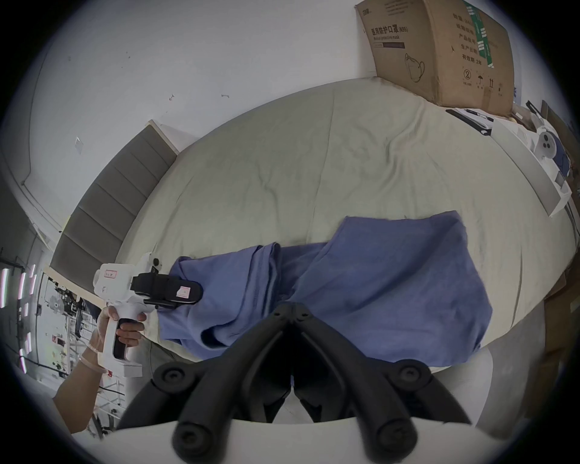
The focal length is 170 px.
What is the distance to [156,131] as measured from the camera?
2.873 ft

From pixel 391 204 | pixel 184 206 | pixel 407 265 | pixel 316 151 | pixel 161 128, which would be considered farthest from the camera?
pixel 161 128

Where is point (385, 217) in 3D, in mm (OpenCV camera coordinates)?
(129, -19, 207)

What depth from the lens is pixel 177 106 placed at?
2.624 feet

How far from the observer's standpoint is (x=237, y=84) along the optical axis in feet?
2.449

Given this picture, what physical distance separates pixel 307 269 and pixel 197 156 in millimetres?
799

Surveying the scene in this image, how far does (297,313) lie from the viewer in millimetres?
88

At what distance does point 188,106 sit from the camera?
819mm

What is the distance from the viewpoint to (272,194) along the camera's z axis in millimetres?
314

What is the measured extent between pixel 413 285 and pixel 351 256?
0.079 m

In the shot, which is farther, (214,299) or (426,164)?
(426,164)

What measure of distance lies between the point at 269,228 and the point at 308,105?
22.40 inches

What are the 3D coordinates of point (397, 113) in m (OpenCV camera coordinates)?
(0.295, -0.326, 0.337)

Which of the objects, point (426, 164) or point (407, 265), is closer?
point (407, 265)

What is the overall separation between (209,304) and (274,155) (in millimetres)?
355

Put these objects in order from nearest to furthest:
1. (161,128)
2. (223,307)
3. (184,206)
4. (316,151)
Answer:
(223,307)
(316,151)
(184,206)
(161,128)

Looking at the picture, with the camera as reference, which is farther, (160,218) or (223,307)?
(160,218)

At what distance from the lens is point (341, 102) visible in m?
0.478

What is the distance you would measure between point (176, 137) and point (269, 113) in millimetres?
868

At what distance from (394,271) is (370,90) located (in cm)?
74.8

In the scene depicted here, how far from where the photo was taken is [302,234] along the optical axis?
24.3 centimetres

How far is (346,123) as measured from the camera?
14.75 inches

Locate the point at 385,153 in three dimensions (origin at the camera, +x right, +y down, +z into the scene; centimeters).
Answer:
(17.9, -14.8, 27.0)
